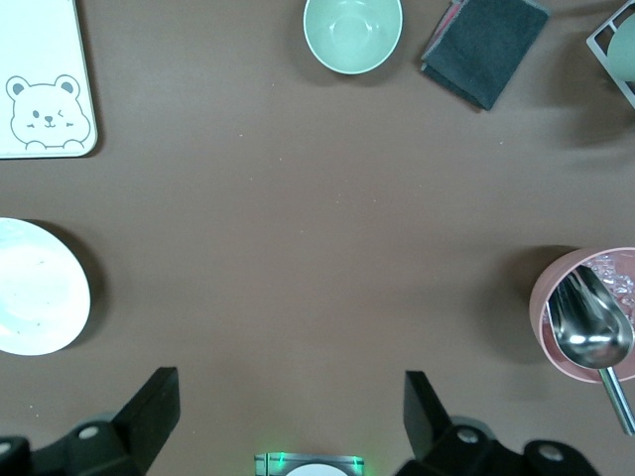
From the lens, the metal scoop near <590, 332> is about 54cm away.
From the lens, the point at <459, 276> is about 60cm away.
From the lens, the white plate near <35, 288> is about 61cm away.
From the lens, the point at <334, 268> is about 60cm away.
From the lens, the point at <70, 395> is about 67cm away.
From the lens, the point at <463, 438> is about 10cm away.
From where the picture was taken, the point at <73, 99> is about 54cm away.
